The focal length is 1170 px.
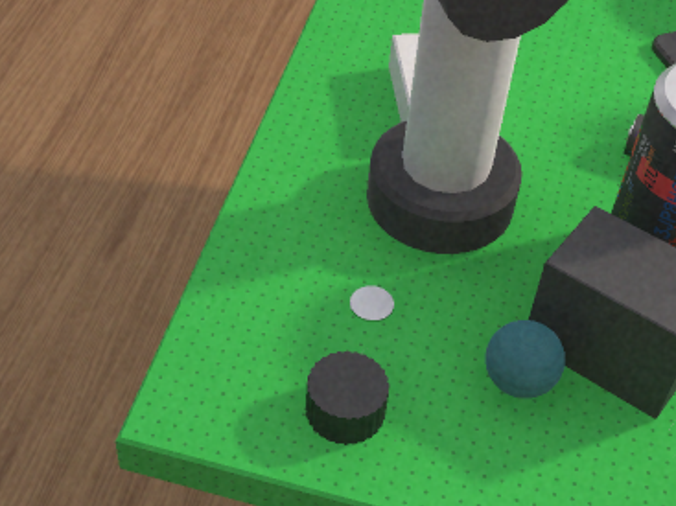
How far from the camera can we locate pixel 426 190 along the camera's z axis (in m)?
0.654

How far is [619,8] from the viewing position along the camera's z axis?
83.3 cm

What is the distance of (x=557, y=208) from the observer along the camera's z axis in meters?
0.699

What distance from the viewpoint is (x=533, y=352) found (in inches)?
22.84

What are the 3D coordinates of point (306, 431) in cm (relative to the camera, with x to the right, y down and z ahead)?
(-1.6, 9.0, 58.6)

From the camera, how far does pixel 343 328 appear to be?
0.631m

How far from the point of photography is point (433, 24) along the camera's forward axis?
0.581m

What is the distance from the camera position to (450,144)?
62.7cm

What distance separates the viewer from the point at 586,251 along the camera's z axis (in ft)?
1.933

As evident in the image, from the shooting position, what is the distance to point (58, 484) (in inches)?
55.02
